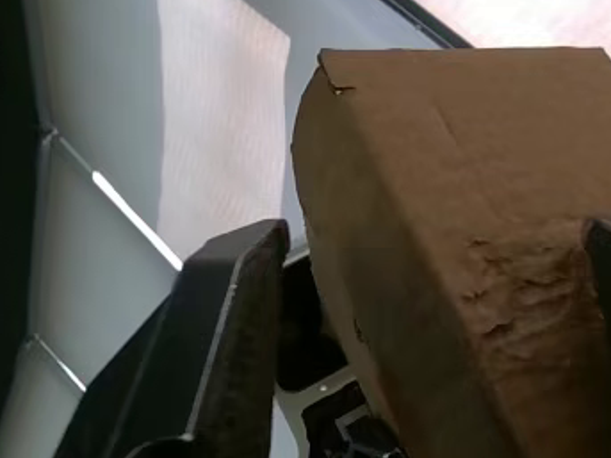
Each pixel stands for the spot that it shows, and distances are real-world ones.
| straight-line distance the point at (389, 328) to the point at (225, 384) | 1.6 inches. |
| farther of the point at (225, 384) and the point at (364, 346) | The point at (364, 346). |
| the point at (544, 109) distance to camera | 4.8 inches. |
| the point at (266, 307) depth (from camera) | 3.3 inches. |
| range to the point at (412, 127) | 4.4 inches. |
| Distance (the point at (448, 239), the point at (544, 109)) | 1.6 inches. |
